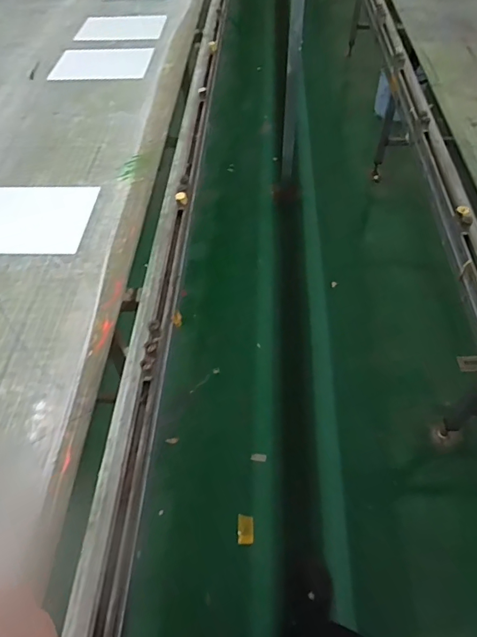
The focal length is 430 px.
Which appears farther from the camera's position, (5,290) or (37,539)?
(5,290)

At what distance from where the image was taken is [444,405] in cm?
149.2

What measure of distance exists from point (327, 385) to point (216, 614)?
33.00 inches

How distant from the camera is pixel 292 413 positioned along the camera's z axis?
153.3 centimetres

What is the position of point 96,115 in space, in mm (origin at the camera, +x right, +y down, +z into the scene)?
(-462, -660, 1394)

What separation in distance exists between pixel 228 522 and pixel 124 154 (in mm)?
1169

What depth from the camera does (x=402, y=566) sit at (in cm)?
155.9

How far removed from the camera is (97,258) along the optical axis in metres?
0.98

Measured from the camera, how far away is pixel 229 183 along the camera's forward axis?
2357 mm

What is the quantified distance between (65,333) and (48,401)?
0.486ft

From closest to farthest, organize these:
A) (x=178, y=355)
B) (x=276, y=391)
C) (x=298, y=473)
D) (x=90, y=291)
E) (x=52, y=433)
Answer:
(x=52, y=433), (x=90, y=291), (x=298, y=473), (x=276, y=391), (x=178, y=355)

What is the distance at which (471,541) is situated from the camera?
4.810ft

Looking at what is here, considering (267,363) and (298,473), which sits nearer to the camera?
(298,473)

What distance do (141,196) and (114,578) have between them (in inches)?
33.89

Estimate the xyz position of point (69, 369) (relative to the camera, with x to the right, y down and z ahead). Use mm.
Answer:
(-323, 97, 820)

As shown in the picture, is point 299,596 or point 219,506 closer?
point 299,596

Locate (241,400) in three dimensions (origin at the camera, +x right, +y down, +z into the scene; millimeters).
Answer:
(13, 312, 1630)

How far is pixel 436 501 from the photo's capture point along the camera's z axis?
1542mm

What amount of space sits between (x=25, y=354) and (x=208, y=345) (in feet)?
3.35

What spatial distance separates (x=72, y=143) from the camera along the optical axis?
1284 mm

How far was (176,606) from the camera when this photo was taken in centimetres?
121.7

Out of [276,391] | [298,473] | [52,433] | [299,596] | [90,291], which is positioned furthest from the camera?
[276,391]

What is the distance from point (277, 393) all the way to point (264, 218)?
94.1cm
